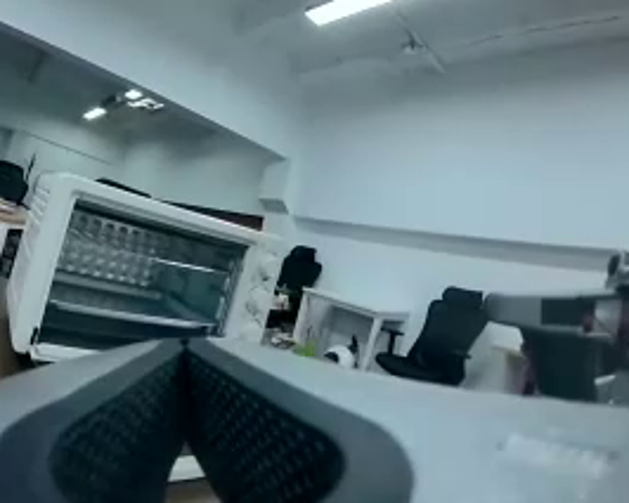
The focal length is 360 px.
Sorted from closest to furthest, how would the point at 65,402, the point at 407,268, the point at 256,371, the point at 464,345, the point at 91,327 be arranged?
the point at 65,402 → the point at 256,371 → the point at 91,327 → the point at 464,345 → the point at 407,268

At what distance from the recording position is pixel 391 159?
11.209ft

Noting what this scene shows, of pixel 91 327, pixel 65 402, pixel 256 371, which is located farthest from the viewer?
pixel 91 327

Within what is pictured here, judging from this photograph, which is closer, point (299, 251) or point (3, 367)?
point (3, 367)

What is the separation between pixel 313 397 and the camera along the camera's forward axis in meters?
0.08

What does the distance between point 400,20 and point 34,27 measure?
117.17 inches

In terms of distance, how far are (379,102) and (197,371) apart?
3818 millimetres

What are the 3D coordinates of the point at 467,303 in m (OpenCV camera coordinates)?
(1.155, 0.412, 2.906)

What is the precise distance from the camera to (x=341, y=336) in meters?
3.47

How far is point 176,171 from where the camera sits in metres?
4.51

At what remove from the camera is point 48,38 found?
6.035ft

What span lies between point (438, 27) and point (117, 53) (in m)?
2.81

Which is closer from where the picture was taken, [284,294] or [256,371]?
[256,371]

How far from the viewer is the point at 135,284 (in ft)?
2.35

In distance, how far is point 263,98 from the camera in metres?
3.57

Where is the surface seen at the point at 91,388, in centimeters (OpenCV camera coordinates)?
(-4.7, 3.5, 7.2)

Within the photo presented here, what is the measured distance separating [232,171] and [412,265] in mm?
2347

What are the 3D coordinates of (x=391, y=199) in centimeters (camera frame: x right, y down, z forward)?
(69.9, -44.9, 338.5)

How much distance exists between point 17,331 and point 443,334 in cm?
283.0

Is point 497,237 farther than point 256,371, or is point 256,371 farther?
point 497,237

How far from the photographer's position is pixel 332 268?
3.68 metres

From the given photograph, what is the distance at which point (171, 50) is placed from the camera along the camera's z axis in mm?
2672

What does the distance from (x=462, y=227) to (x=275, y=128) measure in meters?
2.08
